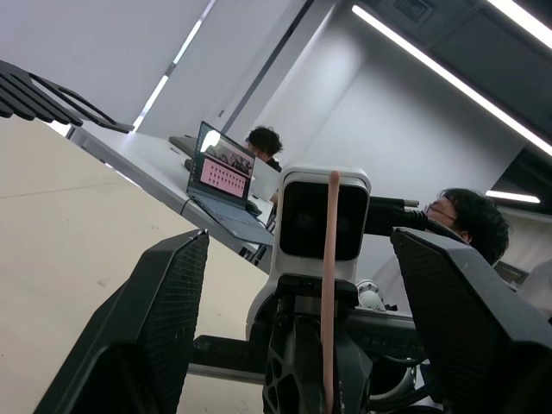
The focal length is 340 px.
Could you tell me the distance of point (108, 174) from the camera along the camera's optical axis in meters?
0.657

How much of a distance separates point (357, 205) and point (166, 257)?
11.4cm

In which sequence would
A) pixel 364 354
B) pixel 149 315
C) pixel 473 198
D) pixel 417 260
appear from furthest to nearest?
pixel 473 198
pixel 364 354
pixel 417 260
pixel 149 315

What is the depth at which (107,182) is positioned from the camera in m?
0.619

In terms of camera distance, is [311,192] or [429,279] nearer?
[429,279]

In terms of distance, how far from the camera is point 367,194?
167 millimetres

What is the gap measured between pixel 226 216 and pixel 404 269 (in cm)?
100.2

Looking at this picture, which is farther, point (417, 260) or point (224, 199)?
point (224, 199)

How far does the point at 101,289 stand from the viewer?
33.4 centimetres

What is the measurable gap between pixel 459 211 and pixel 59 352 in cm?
111.4

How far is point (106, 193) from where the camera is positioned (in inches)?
22.13

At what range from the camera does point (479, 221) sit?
3.343ft

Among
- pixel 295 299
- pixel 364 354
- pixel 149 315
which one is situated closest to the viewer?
pixel 149 315

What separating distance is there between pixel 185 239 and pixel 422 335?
0.063 m

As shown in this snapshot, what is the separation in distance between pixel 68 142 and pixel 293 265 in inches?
26.76

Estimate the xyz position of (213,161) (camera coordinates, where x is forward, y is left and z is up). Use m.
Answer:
(1.149, 0.210, 0.154)

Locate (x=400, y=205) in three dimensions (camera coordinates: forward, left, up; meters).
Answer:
(0.184, -0.068, 0.001)

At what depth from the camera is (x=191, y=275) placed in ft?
0.281

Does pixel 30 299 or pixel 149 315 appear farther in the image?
pixel 30 299

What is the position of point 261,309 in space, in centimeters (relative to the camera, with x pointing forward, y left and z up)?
(17.8, 0.7, -5.3)

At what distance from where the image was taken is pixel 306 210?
170 millimetres

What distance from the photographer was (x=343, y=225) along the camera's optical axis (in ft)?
0.560

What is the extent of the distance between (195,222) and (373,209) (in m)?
0.860
